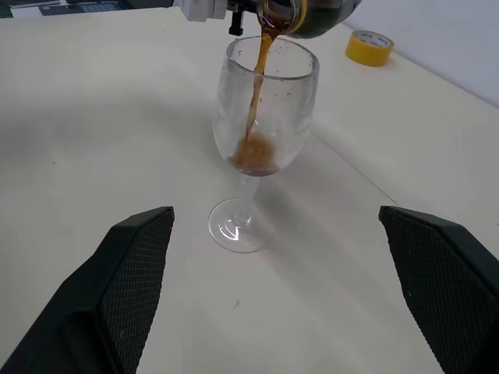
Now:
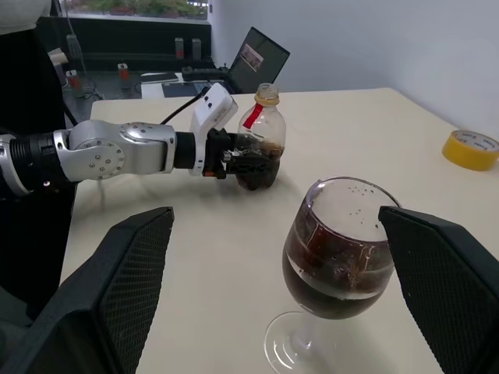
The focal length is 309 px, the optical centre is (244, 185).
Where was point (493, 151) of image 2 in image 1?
[387, 47]
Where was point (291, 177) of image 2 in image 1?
[209, 85]
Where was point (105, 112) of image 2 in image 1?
out of view
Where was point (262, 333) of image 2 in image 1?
[205, 219]
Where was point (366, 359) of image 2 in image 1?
[299, 222]
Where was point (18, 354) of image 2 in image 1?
on the gripper
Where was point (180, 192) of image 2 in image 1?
[93, 109]
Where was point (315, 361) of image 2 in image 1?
[257, 232]
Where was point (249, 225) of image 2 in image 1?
[174, 132]
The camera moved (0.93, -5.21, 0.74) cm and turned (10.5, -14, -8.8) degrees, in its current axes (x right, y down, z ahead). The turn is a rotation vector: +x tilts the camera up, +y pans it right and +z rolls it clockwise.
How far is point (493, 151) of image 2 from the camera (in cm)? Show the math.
Same point in image 1: (387, 47)
Lens distortion: too large to triangulate
Depth by eye: about 56.7 cm
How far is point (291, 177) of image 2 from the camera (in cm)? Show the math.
Same point in image 1: (209, 85)
Lens distortion: small
Without the rotation = (209, 85) rotated by (-10.5, 14, 8.8) degrees = (296, 146)
Parallax in y = 146 - 177 = -31 px
Pixels from centre = 146 - 185 = -39 px
Depth = (focal length * move down - pixels from centre * move ahead) / parallax = (309 * (-5.21) - (-39) * 0.74) / (-31) = (-1609.89 - (-28.86)) / (-31) = -1581.03 / (-31) = 51.0 cm
